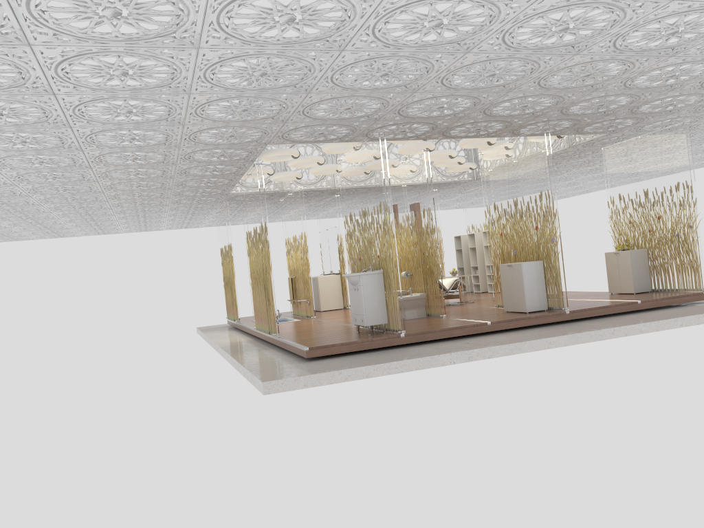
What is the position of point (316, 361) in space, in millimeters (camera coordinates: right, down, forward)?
(-417, 1155, 7189)

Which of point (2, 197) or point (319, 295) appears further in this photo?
point (319, 295)

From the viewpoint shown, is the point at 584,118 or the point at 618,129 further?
the point at 618,129

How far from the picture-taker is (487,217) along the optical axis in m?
10.1

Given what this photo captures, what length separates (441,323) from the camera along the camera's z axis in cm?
854

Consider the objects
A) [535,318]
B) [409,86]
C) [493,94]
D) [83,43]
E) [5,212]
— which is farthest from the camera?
[5,212]

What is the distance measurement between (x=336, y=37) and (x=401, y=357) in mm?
3502

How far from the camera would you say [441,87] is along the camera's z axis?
22.3 ft

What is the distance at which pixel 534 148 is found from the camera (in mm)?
8770

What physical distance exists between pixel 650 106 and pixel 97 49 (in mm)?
7573

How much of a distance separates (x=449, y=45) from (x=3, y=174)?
702 centimetres

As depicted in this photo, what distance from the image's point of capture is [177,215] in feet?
53.3

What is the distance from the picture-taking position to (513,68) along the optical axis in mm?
6365

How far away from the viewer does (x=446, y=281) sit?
1216 cm

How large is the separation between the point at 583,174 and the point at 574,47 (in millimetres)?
11103

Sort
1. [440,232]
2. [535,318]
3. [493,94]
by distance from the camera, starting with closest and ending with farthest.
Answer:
[493,94] → [535,318] → [440,232]

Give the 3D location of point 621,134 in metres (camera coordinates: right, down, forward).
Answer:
(4.81, -2.31, 10.88)

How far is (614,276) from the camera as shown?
10.5 metres

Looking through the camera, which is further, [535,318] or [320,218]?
[320,218]

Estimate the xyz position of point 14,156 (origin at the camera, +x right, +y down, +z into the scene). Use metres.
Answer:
(-4.40, -1.40, 7.95)

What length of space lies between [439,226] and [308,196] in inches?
130

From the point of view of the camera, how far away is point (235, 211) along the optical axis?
16.6 meters

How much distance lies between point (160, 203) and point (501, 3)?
1045 cm
